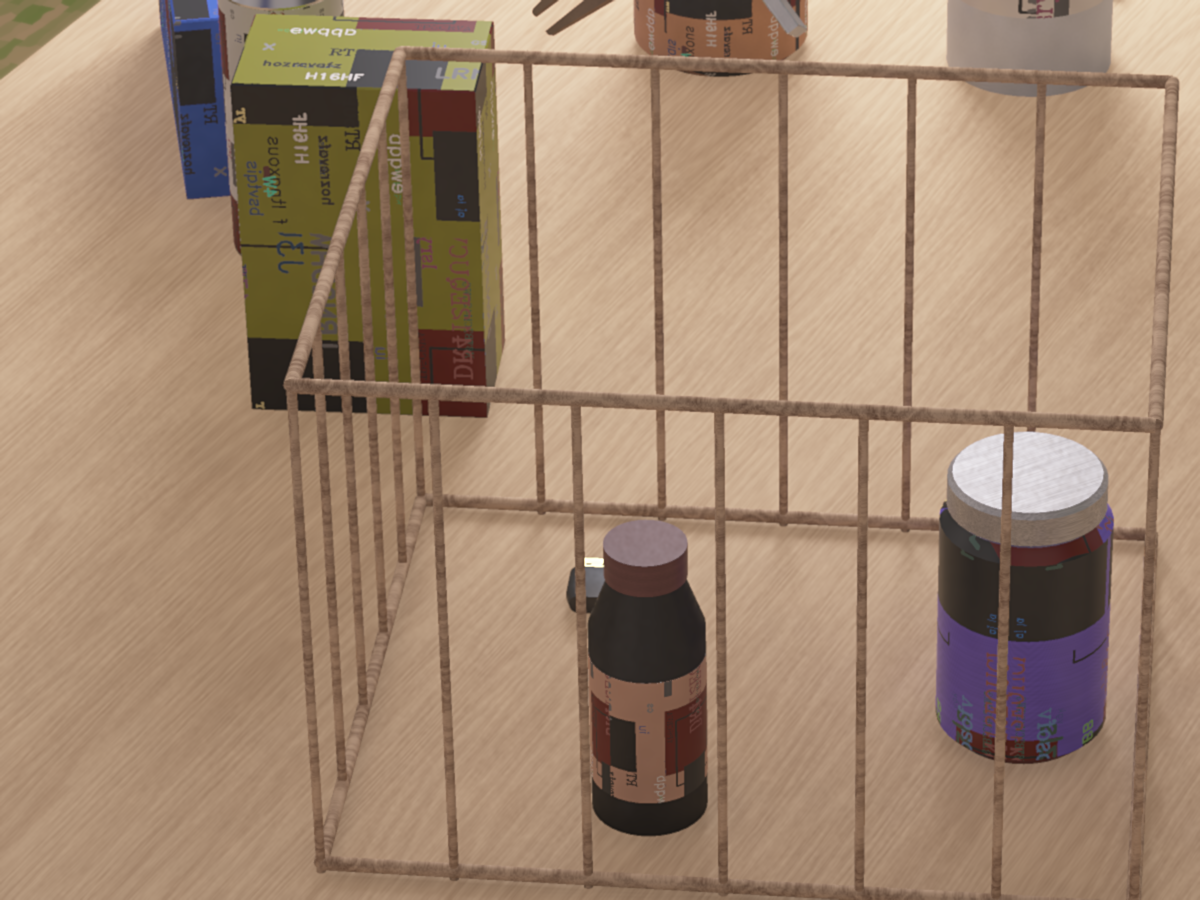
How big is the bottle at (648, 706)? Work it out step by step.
True size ≈ 11.9 cm
Edges: (644, 520), (651, 836)
Size in pixels = √((651 − 644)² + (836 − 520)²) = 316 px
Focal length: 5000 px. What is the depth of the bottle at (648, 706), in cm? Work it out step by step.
Depth = focal length × true size / size in pixels = 5000 × 11.9 / 316 = 188.3 cm
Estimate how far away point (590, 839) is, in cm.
177.2
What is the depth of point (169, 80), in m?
2.295
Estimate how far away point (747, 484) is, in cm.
200.7
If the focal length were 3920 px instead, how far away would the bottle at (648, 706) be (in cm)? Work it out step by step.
Depth = focal length × true size / size in pixels = 3920 × 11.9 / 316 = 147.6 cm
